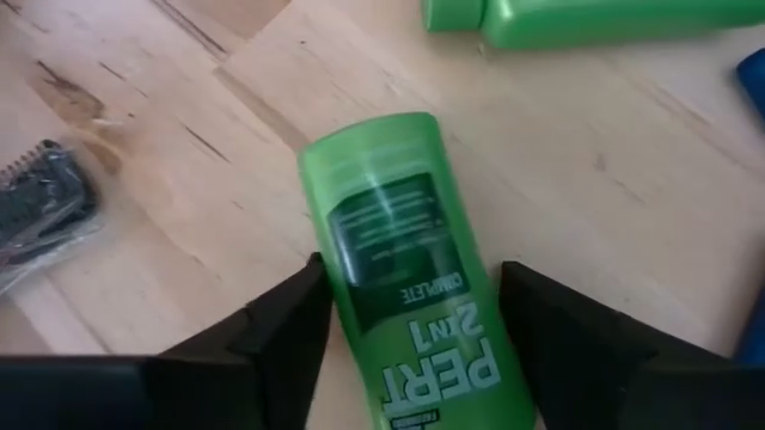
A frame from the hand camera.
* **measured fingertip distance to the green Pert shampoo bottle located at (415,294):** 3 cm
